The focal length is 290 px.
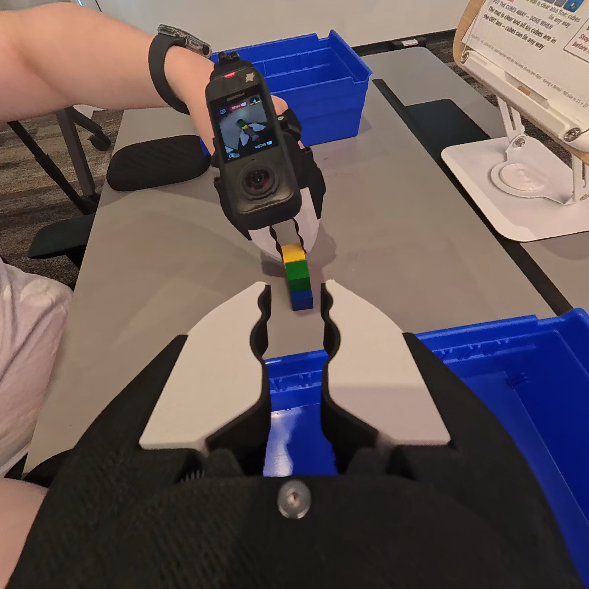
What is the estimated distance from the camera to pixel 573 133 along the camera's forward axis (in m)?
0.27

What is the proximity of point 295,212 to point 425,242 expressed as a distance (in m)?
0.27

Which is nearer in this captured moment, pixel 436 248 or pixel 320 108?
pixel 436 248

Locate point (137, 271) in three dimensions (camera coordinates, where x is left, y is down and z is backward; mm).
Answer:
(221, -32, -408)

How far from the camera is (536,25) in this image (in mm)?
305

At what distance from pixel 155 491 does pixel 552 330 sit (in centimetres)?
29.0

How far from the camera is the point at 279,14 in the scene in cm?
228.9

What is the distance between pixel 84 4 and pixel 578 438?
307.4cm

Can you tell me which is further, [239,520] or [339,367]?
[339,367]

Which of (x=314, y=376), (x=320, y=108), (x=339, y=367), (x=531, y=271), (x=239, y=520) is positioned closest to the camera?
(x=239, y=520)

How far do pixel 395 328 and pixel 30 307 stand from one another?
52.1 cm

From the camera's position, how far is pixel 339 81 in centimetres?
45.1

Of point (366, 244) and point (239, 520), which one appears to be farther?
point (366, 244)

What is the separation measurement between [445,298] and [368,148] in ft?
1.07

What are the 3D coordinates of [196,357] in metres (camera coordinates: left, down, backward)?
(0.030, 0.019, -0.086)

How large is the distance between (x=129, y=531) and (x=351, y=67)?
0.66 m

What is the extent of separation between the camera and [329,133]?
524 mm

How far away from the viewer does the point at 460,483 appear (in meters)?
0.06

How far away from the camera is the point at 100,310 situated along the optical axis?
0.38 meters

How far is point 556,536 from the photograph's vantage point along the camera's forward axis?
0.05 meters

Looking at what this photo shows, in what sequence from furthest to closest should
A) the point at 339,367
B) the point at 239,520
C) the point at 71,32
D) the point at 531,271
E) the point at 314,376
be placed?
the point at 531,271
the point at 71,32
the point at 314,376
the point at 339,367
the point at 239,520

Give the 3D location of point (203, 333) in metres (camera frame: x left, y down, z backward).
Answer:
(0.031, 0.013, -0.096)

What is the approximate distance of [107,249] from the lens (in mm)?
437
